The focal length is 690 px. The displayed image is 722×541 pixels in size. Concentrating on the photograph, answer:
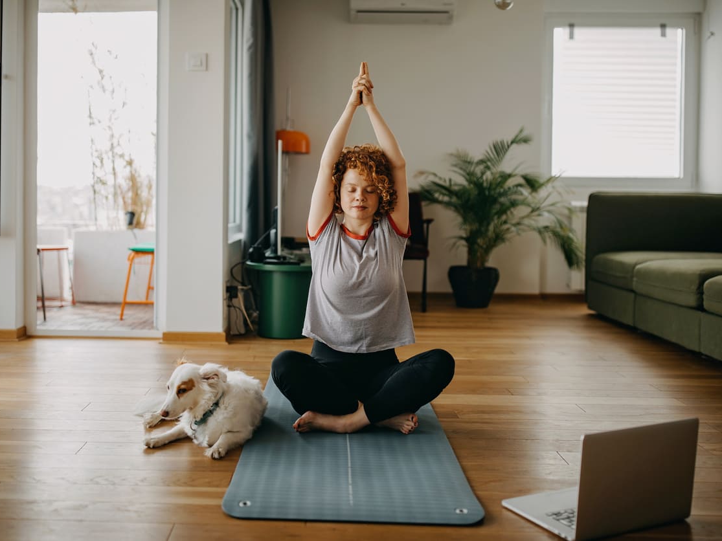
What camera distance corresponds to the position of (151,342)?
11.9ft

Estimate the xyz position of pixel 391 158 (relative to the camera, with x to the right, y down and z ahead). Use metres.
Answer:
(0.09, -0.34, 2.09)

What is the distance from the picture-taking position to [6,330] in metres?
3.64

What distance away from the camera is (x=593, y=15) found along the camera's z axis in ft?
18.4

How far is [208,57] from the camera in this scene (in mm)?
3566

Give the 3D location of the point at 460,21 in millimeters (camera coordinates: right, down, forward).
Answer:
(803, -2010, 5574)

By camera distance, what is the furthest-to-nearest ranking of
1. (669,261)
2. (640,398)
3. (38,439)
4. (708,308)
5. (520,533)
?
1. (669,261)
2. (708,308)
3. (640,398)
4. (38,439)
5. (520,533)

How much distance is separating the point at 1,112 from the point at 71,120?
1870 millimetres

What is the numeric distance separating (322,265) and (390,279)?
215 mm

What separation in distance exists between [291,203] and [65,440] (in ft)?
12.5

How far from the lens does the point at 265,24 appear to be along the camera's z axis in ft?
15.9

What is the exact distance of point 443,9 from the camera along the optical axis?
17.3 feet

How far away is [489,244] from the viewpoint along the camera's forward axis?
5211 millimetres

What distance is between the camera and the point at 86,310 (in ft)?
16.1

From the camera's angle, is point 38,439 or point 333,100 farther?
point 333,100

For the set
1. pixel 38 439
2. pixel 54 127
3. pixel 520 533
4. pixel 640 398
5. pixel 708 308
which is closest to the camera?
pixel 520 533

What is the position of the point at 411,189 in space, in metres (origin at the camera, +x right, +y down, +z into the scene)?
(0.41, -0.66, 5.60)

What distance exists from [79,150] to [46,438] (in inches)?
153

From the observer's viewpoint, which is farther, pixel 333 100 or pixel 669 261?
pixel 333 100

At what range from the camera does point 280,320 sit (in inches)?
149

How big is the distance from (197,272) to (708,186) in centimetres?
419

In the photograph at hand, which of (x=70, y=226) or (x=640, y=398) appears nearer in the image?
(x=640, y=398)

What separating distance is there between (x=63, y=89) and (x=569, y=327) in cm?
410
